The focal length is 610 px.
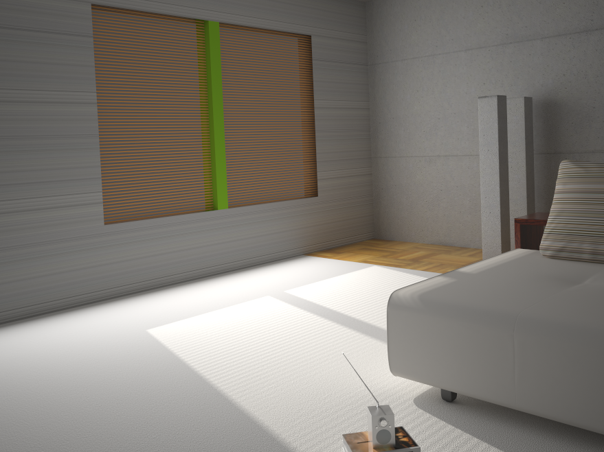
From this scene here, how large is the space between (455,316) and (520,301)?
1.02 feet

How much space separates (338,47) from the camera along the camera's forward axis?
7437mm

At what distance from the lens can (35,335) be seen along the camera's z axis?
4446 millimetres

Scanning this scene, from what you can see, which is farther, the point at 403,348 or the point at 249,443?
the point at 403,348

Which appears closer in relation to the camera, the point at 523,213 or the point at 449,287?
the point at 449,287

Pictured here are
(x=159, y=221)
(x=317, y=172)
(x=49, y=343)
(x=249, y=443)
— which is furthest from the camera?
(x=317, y=172)

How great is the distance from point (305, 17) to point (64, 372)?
4912 millimetres

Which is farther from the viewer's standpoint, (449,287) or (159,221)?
(159,221)

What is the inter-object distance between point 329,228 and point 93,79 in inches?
136

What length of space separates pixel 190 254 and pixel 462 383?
3.67 m

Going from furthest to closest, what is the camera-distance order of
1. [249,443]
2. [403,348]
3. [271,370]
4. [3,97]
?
[3,97], [271,370], [403,348], [249,443]

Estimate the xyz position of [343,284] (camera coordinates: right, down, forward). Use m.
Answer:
(0.38, 0.54, 5.62)

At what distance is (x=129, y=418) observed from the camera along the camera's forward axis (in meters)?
3.04

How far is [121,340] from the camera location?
13.9 feet

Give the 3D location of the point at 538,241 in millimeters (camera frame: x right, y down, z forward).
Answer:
(1729, 112, 4494)

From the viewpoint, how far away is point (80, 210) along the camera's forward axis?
5171 millimetres

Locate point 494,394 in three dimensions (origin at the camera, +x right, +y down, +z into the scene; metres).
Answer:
(0.86, 0.75, 2.79)

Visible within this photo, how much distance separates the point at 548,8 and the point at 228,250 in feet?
13.8

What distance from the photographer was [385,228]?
8.04 meters

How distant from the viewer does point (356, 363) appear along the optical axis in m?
3.64

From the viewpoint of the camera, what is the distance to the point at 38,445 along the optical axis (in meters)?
2.79

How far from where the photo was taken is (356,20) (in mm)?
7672

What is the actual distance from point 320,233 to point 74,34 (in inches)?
144
